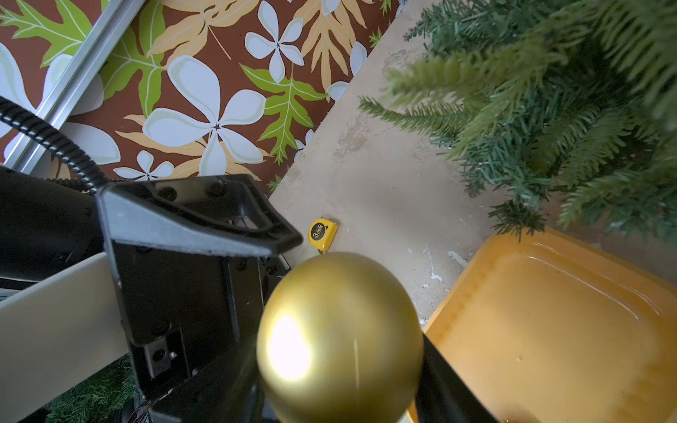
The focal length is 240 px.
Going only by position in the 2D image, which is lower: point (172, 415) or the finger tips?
Point (172, 415) is lower in the 2D image.
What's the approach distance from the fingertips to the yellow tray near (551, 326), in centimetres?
Close to 12.2 cm.
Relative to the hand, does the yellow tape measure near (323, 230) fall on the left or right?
The yellow tape measure near (323, 230)? left.
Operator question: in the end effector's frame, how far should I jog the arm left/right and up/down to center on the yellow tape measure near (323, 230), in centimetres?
Go 3.1 cm left and 15.6 cm down.
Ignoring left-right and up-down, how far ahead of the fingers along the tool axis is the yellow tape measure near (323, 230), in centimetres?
34.8 cm ahead.
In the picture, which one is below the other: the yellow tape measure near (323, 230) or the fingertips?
The fingertips appear below the yellow tape measure near (323, 230) in the picture.
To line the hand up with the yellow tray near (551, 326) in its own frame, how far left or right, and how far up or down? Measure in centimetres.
You'd move 23.7 cm right and 13.8 cm down.
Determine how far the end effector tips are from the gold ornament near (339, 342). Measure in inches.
I estimate 1.4 in.
